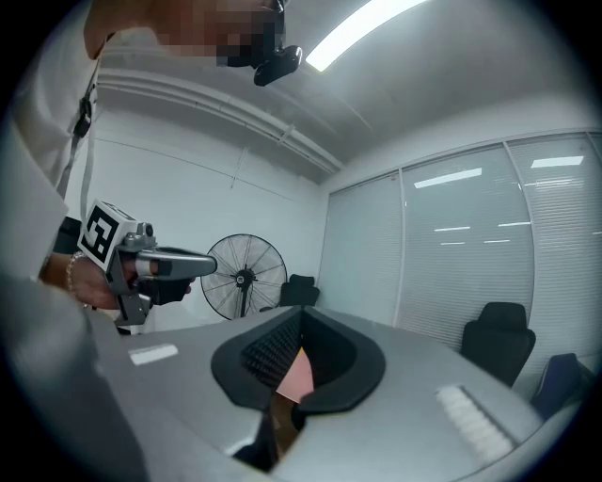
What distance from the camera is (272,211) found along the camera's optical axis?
6.182 feet

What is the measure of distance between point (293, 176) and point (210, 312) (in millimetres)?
2158

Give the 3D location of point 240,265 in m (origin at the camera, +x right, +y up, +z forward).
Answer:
(-0.555, -0.251, 1.183)

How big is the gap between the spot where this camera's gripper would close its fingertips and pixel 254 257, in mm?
1216

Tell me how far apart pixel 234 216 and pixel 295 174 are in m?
1.15

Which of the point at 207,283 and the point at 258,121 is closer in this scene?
the point at 207,283

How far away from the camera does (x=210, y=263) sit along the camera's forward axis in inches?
6.88

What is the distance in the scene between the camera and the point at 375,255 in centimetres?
135.1

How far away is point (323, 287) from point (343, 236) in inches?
28.74

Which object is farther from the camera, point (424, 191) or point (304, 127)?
point (304, 127)

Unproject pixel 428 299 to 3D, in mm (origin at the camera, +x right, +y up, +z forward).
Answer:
(988, -492, 853)

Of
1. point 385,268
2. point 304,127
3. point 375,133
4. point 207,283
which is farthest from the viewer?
point 304,127

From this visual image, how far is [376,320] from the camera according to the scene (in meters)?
1.16

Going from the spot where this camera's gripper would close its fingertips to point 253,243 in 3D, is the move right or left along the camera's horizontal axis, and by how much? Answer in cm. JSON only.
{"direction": "left", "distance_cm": 43.7}

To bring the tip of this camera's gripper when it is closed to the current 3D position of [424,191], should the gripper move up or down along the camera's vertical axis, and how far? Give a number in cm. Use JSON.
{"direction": "up", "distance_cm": 47.4}

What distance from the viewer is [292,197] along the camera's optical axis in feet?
6.76

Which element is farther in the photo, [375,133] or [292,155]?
[292,155]

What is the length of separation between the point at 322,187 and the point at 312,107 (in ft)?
4.18

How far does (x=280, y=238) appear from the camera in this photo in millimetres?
1924

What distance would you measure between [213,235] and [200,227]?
0.591 feet

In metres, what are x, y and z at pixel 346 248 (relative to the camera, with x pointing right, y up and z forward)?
(0.528, -0.128, 1.684)

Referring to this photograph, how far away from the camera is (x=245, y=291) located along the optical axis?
1198 mm

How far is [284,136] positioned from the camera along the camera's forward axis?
149.8cm

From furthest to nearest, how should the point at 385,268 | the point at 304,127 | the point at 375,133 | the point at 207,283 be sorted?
the point at 304,127
the point at 375,133
the point at 385,268
the point at 207,283

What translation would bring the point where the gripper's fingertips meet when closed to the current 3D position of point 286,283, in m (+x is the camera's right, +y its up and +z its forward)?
(-0.228, -0.597, 1.824)

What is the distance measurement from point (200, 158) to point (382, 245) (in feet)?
7.63

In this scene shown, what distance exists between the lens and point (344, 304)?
150.1cm
